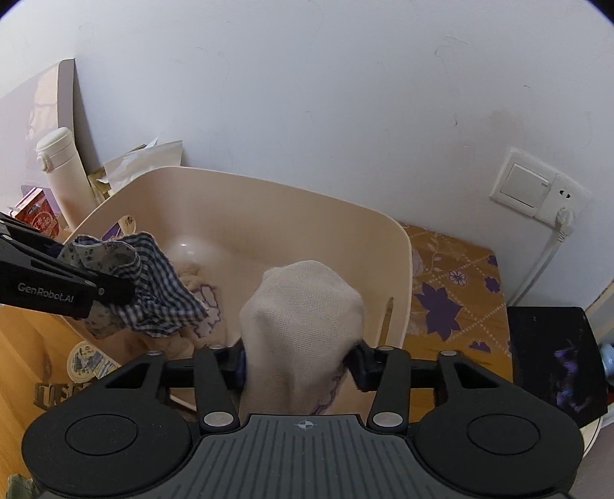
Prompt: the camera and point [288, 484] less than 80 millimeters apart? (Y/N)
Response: Y

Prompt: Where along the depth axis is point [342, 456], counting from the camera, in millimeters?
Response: approximately 46 millimeters

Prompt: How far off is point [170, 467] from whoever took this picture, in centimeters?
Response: approximately 3.8 centimeters

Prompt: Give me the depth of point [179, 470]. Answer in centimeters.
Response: approximately 3.8 centimeters

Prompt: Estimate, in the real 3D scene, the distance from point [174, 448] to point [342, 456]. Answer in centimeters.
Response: approximately 3.3 centimeters

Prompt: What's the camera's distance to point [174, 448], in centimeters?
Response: approximately 4.3 centimeters

